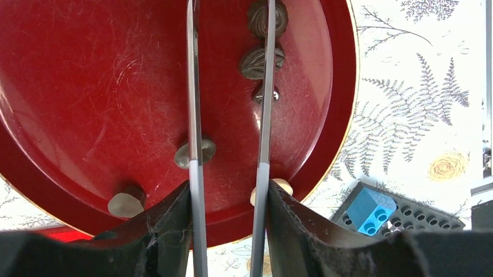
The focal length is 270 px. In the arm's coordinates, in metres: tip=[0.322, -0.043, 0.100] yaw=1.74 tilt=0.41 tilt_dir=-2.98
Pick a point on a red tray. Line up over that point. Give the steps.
Red tray: at (76, 93)
Spot straight below the gripper: (229, 125)
Error right in the picture ≈ -0.126 m
Error up in the picture ≈ 0.030 m
Picture right, in the arm's axes = (cos(yaw), sin(yaw)) = (cos(1.74), sin(1.74)) = (-0.168, 0.986)
Picture up, in the arm's axes = (-sin(yaw), cos(yaw)) = (-0.986, -0.168)
Move = error right × picture right + error up × picture up = -0.126 × (-0.168, 0.986) + 0.030 × (-0.986, -0.168) = (-0.008, -0.129) m
New position = tip + move = (0.322, -0.043) + (-0.008, -0.129) = (0.314, -0.172) m
Length of the move = √((-0.008)² + (-0.129)²) = 0.129 m
Already lined up (within 0.02 m)? 0.129 ≥ 0.02, so no
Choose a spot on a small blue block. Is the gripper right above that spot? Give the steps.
Small blue block: at (372, 207)
Spot straight below the gripper: (229, 125)
Error right in the picture ≈ 0.125 m
Error up in the picture ≈ -0.067 m
Picture right, in the arm's axes = (cos(yaw), sin(yaw)) = (cos(1.74), sin(1.74)) = (-0.168, 0.986)
Picture up, in the arm's axes = (-sin(yaw), cos(yaw)) = (-0.986, -0.168)
Move = error right × picture right + error up × picture up = 0.125 × (-0.168, 0.986) + (-0.067) × (-0.986, -0.168) = (0.045, 0.135) m
New position = tip + move = (0.322, -0.043) + (0.045, 0.135) = (0.367, 0.092) m
Length of the move = √(0.045² + 0.135²) = 0.142 m
Lined up (within 0.02 m)? 0.142 ≥ 0.02, so no
